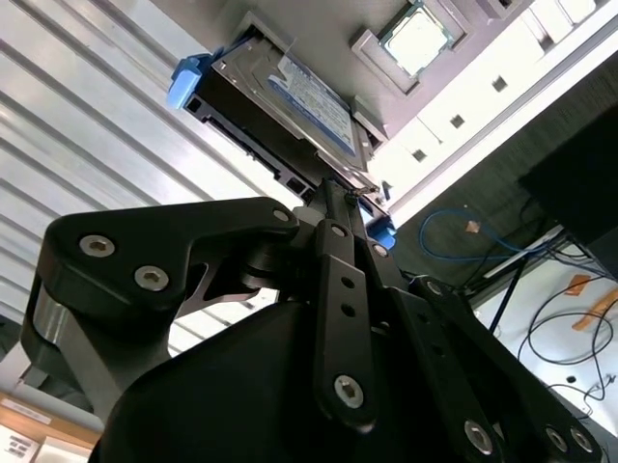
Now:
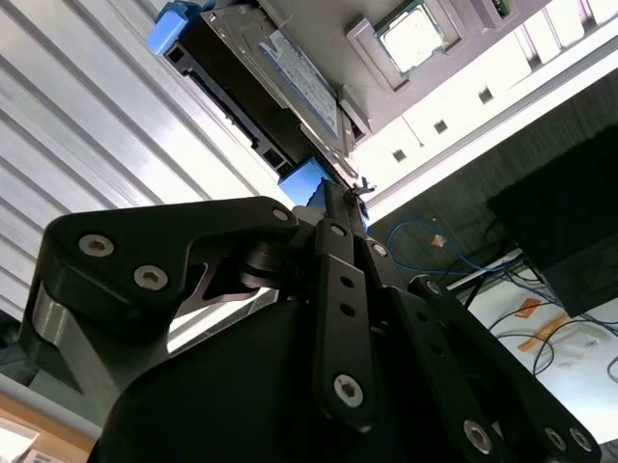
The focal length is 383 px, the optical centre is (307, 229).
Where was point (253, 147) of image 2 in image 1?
[275, 178]
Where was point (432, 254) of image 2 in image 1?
[467, 241]
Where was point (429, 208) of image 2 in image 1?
[459, 196]
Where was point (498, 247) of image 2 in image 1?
[537, 225]
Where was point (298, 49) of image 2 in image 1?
[307, 69]
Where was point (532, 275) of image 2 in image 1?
[577, 250]
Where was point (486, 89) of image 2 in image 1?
[499, 77]
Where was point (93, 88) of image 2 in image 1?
[120, 133]
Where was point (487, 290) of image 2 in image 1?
[530, 271]
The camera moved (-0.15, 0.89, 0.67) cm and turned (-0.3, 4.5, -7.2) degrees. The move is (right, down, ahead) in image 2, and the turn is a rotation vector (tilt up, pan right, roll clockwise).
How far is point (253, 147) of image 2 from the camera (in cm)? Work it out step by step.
Same point in image 1: (275, 178)
Lens distortion: small
Without the rotation = (275, 178) rotated by (0.3, -4.5, 7.2) degrees = (251, 170)
Parallax in y = 170 - 147 = 23 px
Pixels from centre = 170 - 229 = -59 px
Depth = (focal length * move down - pixels from centre * move ahead) / parallax = (383 * 0.89 - (-59) * 0.67) / 23 = (340.87 - (-39.53)) / 23 = 380.4 / 23 = 16.5 cm
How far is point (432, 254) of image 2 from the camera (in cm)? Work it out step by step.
Same point in image 1: (467, 241)
Lens distortion: small
Without the rotation = (467, 241) rotated by (0.3, -4.5, 7.2) degrees = (430, 256)
Parallax in x = 430 - 432 = -2 px, too small to triangulate
Estimated depth ≈ 135.4 cm
